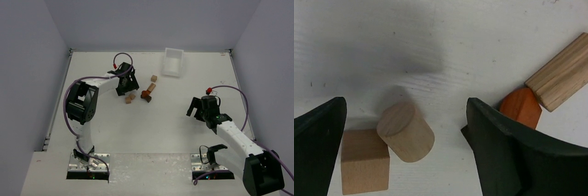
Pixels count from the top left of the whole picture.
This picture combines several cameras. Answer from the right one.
Counting only the direction the gripper points, the orange-brown block at (520,107) is ahead of the jaw tips by 19mm.
Straight-line range from the fingertips to the tan bar at (568,71): 126mm.
Along the camera's viewing axis, the tan cube at (363,161) is 150mm out.
I need to move sideways to line up with the tan cube at (363,161), and the move is 25mm to the left.
The tan cylinder at (407,130) sits 11mm from the gripper's fingertips.
